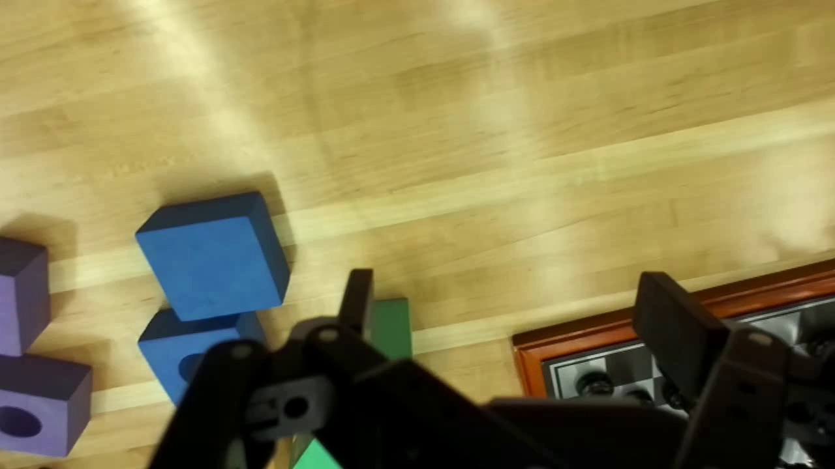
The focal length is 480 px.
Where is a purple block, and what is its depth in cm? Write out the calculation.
Pixel: (24, 281)
Edges: (25, 242), (25, 352)
Apparent span = 352 − 242 = 110 px
True span ≈ 8.1 cm
Depth = focal length × true span / apparent span = 480 × 8.1 / 110 = 35.3 cm
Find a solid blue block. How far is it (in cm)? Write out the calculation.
Pixel: (210, 245)
Edges: (204, 201), (222, 314)
Apparent span = √((222 − 204)² + (314 − 201)²) = 114 px
True span ≈ 7.9 cm
Depth = focal length × true span / apparent span = 480 × 7.9 / 114 = 33.3 cm
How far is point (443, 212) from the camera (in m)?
0.342
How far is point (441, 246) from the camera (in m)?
0.357
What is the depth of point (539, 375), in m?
0.406
